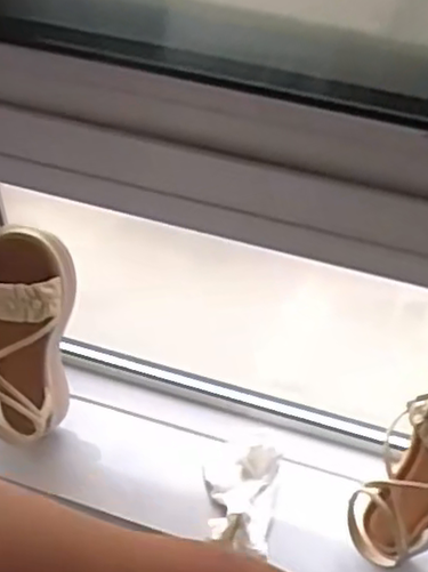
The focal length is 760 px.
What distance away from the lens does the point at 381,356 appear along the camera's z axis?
1117mm

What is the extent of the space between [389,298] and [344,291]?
62 mm

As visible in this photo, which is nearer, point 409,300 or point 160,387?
point 160,387

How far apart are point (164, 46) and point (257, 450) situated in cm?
45.9

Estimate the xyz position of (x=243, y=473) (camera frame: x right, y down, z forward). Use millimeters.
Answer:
(34, 212, 853)

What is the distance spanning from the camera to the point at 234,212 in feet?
1.97

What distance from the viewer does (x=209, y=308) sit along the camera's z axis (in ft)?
3.76

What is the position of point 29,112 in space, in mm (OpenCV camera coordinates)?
(-137, -127, 577)

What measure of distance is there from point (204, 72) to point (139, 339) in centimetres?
67.1

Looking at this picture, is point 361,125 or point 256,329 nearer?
point 361,125

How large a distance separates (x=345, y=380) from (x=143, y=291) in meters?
0.34

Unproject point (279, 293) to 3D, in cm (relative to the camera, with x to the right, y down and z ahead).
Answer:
(9.3, 1.3, 111.1)

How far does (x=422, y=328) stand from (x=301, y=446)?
10.77 inches

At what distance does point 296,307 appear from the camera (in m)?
1.12

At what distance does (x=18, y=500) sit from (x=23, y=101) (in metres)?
0.34

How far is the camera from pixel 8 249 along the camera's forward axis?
74.4 cm

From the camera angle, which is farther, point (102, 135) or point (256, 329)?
point (256, 329)

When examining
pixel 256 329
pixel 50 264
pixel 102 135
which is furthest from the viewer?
pixel 256 329

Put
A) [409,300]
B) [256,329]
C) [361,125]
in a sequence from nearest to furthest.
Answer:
[361,125] → [409,300] → [256,329]

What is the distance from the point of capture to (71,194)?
630mm

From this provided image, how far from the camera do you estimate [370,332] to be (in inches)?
43.44

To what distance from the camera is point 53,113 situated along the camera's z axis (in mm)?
574

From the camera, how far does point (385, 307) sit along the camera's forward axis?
1.06m
